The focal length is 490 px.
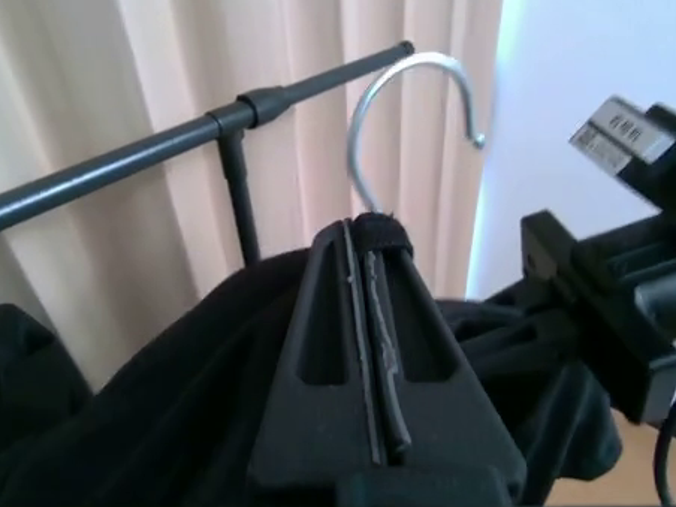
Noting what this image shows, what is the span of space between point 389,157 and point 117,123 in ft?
1.689

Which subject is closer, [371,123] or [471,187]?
[371,123]

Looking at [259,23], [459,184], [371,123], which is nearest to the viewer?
[259,23]

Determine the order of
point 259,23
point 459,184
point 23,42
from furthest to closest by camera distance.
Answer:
1. point 459,184
2. point 259,23
3. point 23,42

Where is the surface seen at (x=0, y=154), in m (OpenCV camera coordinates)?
(-0.353, -0.103, 0.483)

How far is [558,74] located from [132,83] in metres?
0.987

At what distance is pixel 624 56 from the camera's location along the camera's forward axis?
1056 millimetres

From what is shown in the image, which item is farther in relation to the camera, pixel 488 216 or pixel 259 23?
pixel 488 216

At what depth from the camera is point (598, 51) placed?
1.080 meters

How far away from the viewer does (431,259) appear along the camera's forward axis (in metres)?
1.206

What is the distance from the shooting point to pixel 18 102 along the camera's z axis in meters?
0.478

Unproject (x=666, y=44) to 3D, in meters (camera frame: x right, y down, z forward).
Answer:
(0.665, -0.425, 0.998)

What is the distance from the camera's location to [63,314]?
590mm

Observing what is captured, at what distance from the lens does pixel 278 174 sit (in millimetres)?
754

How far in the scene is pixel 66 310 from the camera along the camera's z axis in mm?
589

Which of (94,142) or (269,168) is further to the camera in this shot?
(269,168)

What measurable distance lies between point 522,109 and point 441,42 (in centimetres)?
43.5

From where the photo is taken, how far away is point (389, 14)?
782 mm

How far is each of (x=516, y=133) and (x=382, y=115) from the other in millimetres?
554

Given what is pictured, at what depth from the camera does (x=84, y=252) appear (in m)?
0.577

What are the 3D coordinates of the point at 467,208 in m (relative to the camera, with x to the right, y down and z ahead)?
(0.324, -0.114, 1.236)

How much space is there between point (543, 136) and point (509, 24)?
0.993ft

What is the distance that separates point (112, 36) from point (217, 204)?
25.3 centimetres
